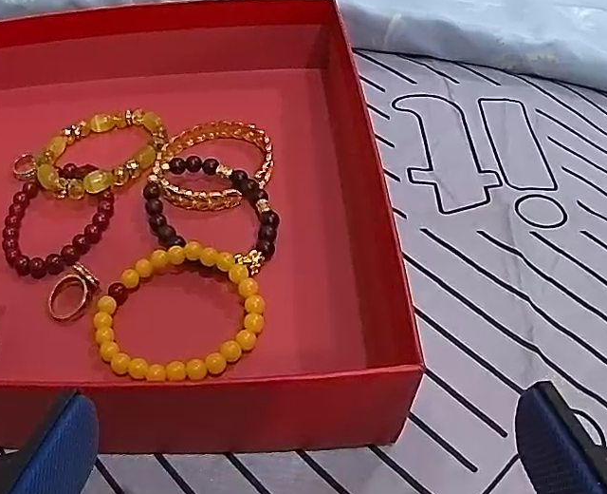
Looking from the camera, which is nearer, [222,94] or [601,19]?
[222,94]

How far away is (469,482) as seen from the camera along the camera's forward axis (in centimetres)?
18.1

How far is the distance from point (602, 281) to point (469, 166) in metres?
0.091

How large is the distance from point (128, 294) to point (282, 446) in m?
0.090

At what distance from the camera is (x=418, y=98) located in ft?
1.078

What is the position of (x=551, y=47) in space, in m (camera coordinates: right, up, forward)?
(0.153, 0.123, 0.325)

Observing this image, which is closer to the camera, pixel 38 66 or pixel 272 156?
pixel 272 156

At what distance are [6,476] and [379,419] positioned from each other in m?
0.120

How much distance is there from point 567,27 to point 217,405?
0.324 m

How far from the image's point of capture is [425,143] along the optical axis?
0.302 m

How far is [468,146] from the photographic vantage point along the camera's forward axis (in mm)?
300

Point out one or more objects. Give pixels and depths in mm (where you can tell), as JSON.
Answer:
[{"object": "dark red bead bracelet", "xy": [60, 223]}, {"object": "shallow red box", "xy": [154, 412], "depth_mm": 160}, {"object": "gold chain bangle", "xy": [264, 144]}, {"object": "yellow stone bracelet", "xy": [97, 162]}, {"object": "orange bead bracelet", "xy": [180, 308]}]

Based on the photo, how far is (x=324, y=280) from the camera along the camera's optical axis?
236 mm

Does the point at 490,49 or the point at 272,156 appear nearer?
the point at 272,156

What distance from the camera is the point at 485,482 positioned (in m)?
0.180

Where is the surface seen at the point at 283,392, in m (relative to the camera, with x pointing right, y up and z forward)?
(-0.006, -0.039, 0.155)

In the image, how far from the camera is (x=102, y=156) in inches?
11.39

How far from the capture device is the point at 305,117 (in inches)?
12.28
